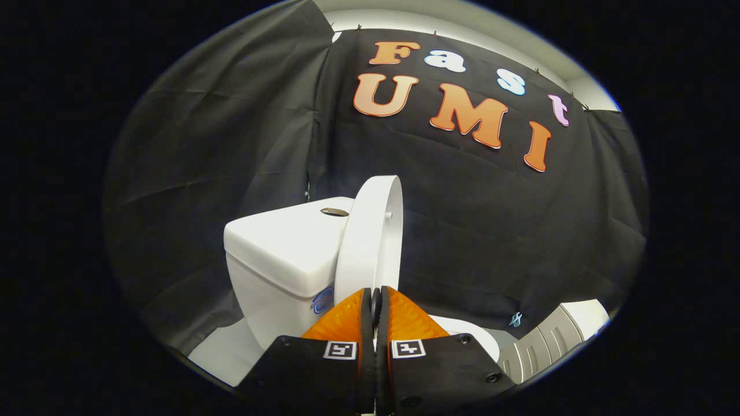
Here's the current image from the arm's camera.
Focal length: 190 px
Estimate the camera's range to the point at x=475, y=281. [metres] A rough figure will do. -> 0.89 m.
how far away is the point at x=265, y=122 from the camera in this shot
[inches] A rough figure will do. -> 29 in.
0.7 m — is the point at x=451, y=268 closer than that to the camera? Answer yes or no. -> No.
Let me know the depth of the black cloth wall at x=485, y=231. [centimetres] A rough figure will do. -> 84 cm.
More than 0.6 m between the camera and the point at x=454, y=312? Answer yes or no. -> Yes.
